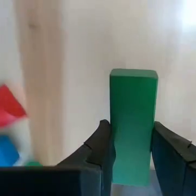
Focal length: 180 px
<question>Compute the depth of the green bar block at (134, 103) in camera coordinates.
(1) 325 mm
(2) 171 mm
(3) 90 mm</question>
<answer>3</answer>
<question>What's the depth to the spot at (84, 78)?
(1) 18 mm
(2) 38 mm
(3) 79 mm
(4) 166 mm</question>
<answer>4</answer>
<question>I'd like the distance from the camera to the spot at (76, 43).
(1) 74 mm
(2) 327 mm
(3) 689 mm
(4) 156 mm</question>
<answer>4</answer>
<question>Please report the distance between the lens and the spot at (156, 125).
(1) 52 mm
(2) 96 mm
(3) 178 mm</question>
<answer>2</answer>
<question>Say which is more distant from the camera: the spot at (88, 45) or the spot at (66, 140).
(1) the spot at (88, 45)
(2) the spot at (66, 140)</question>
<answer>2</answer>
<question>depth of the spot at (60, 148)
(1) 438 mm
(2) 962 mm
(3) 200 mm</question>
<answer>3</answer>
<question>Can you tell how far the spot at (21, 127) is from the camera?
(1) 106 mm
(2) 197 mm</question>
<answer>2</answer>
